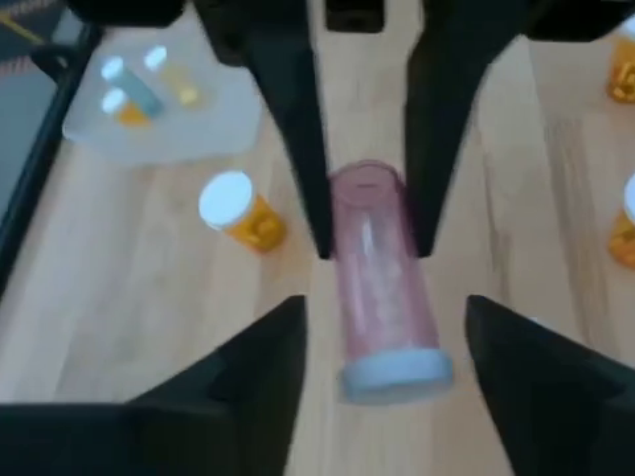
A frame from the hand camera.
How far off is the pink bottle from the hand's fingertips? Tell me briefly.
Close to 22 millimeters.

